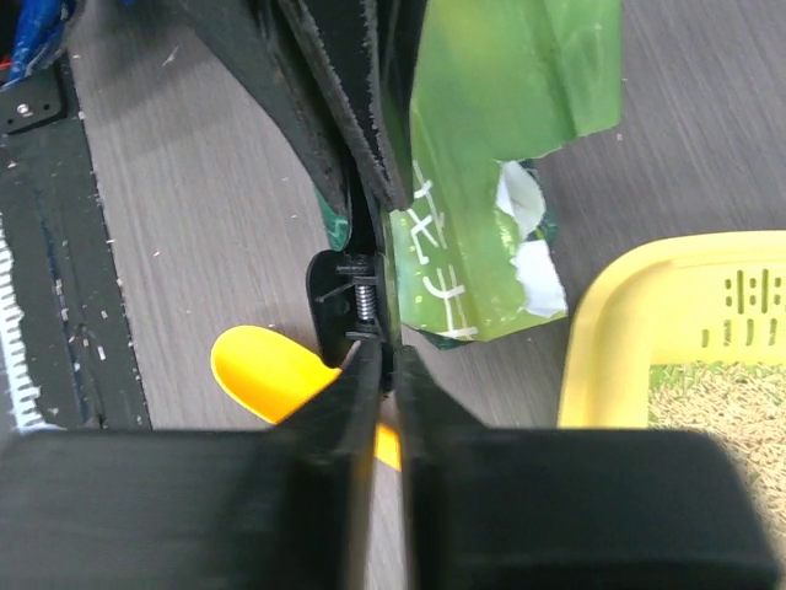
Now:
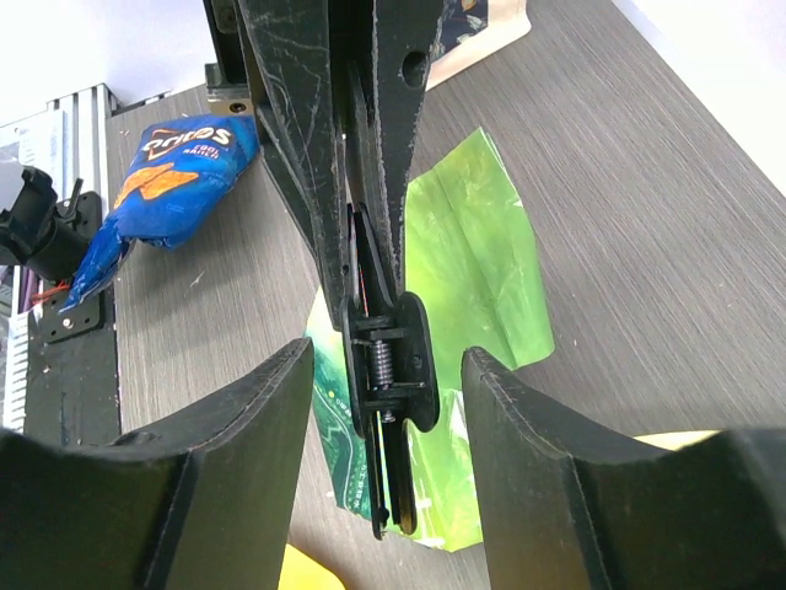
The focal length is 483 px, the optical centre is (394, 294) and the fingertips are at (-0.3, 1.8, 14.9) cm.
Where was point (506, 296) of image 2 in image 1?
[576, 46]
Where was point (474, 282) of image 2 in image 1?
[532, 28]
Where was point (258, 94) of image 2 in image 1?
out of view
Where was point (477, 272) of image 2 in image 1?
[538, 13]
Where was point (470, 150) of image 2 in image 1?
out of view
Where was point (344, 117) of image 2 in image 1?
out of view
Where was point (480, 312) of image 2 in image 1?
[533, 70]
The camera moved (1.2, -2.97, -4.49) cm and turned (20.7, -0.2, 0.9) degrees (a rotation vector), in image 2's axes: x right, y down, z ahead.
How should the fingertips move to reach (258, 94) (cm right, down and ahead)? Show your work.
Match in image 1: out of view, so can't triangulate
Depth by eye ≈ 15.6 cm
Right of the camera = (x − centre x) × depth ÷ focal length = (258 − 394) × 15.6 ÷ 483 = -4.4 cm
Down from the camera = (y − centre y) × depth ÷ focal length = (94 − 294) × 15.6 ÷ 483 = -6.5 cm
From the fingertips = (right, down, depth) − fingertips = (-4.4, -6.5, 15.6) − (-0.3, 1.8, 14.9) = (-4.1, -8.3, 0.7) cm
Between the fingers? no
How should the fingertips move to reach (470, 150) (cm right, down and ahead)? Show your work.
Match in image 1: out of view, so can't triangulate
Depth by eye ≈ 26.5 cm
Right of the camera = (x − centre x) × depth ÷ focal length = (470 − 394) × 26.5 ÷ 483 = 4.2 cm
Down from the camera = (y − centre y) × depth ÷ focal length = (150 − 294) × 26.5 ÷ 483 = -7.9 cm
From the fingertips = (right, down, depth) − fingertips = (4.2, -7.9, 26.5) − (-0.3, 1.8, 14.9) = (4.5, -9.7, 11.6) cm
Between the fingers? no
